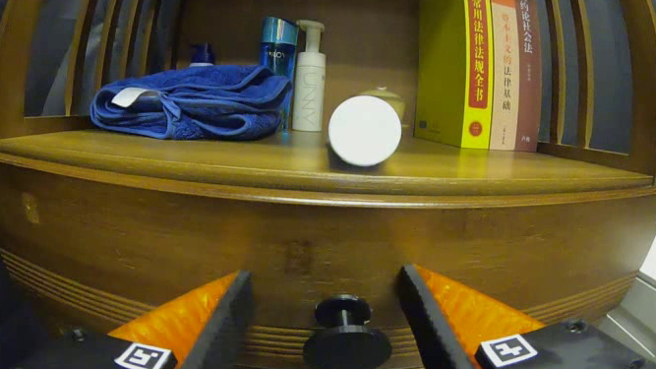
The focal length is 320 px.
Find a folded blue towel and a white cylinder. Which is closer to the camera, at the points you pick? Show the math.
Folded blue towel: at (193, 103), depth ≈ 25.8 cm
White cylinder: at (365, 131), depth ≈ 17.6 cm
Depths: 17.6 < 25.8
Closer to the camera: white cylinder
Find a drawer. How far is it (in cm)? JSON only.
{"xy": [316, 244], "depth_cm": 14.9}
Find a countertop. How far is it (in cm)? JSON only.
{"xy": [237, 161], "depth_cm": 17.5}
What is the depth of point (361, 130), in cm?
17.6
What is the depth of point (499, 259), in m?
0.15
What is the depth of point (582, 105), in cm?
27.5
